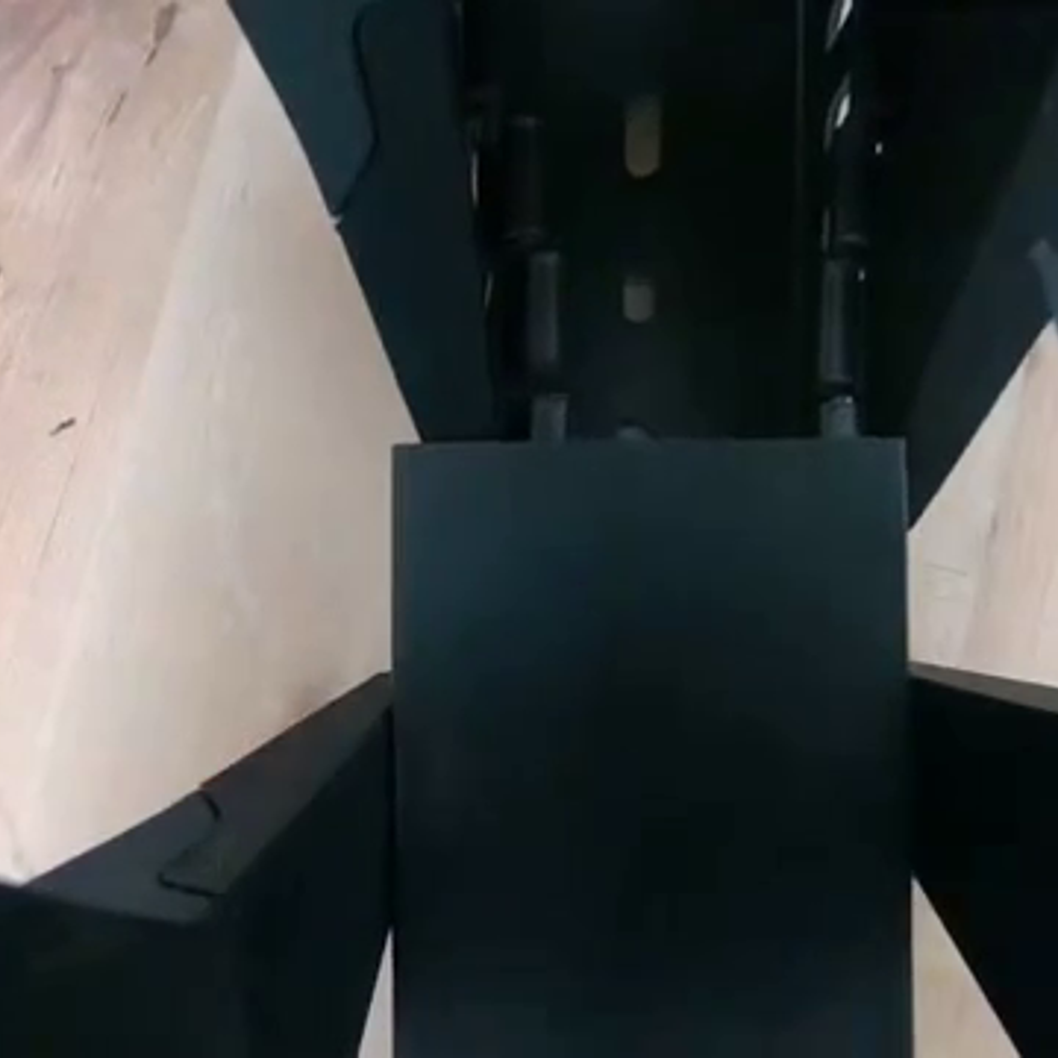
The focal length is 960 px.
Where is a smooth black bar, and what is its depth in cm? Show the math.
Location: (653, 780)
Edges: (398, 749), (903, 749)
Span in pixels = 903 − 398 = 505 px
Actual span ≈ 4.8 cm
Depth = focal length × actual span / span in pixels = 960 × 4.8 / 505 = 9.1 cm
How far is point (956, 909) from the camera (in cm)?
8.7
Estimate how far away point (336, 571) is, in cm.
14.6
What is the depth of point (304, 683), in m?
0.14
